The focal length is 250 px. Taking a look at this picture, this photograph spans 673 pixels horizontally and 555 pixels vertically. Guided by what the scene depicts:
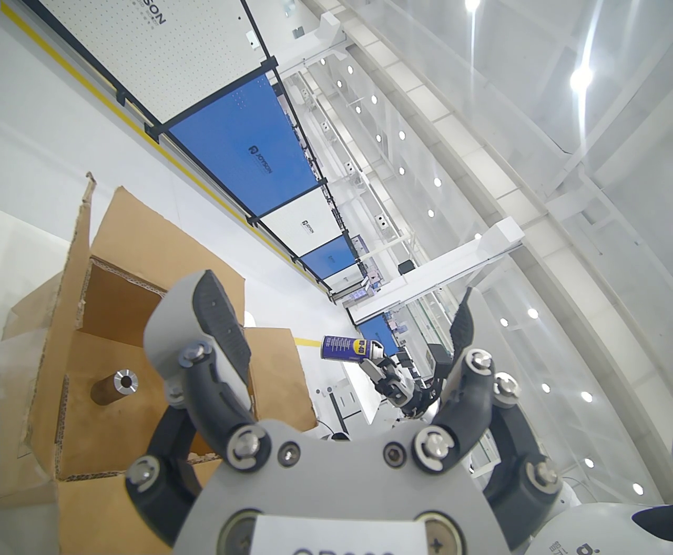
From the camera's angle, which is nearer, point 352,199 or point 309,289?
point 309,289

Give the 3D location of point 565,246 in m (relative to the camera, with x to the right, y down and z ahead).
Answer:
(4.394, -0.611, 4.737)

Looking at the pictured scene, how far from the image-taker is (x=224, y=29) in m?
1.607

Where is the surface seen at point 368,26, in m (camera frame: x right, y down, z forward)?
(0.723, -6.960, 6.523)

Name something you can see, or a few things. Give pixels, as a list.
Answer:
- can (346,348)

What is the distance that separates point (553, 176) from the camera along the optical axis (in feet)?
14.678

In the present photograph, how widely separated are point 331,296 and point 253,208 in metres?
3.447

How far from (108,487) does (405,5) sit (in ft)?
27.767

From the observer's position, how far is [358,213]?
25.249 ft

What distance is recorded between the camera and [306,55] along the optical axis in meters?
6.703

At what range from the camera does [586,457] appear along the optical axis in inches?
204.19

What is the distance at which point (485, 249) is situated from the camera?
18.851ft

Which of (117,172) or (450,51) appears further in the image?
(450,51)

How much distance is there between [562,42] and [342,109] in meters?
6.302

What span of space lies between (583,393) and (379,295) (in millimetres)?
4999

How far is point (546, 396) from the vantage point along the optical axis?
581.6 centimetres

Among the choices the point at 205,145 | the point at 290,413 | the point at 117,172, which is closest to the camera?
the point at 290,413

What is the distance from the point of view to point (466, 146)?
18.204 ft
